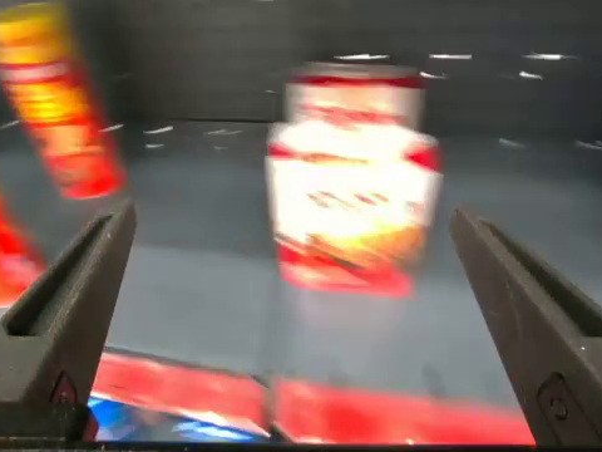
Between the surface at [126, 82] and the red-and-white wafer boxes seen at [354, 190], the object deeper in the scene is the surface at [126, 82].
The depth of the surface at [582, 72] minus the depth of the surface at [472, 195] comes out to -0.06 m.
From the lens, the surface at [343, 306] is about 0.34 m away.
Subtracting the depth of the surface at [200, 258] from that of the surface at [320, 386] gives -0.09 m.
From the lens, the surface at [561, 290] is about 0.09 m away.
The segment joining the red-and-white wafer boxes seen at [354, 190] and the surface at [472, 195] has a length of 0.22 m.
